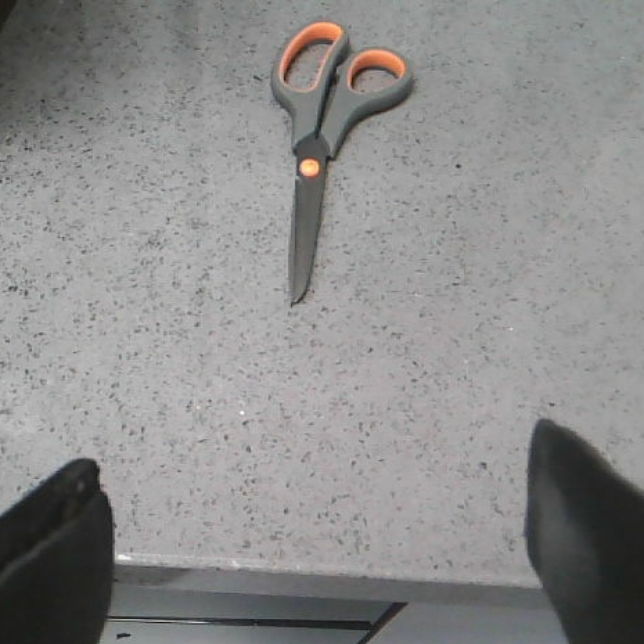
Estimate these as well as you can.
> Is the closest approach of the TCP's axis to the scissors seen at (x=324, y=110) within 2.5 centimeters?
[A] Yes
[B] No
[B] No
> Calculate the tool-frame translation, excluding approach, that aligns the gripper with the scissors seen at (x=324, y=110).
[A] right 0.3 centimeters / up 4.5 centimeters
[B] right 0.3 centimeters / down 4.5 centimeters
[A] right 0.3 centimeters / up 4.5 centimeters
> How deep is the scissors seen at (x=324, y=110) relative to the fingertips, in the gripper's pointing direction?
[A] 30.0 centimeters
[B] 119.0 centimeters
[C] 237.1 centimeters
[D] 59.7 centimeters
[A] 30.0 centimeters
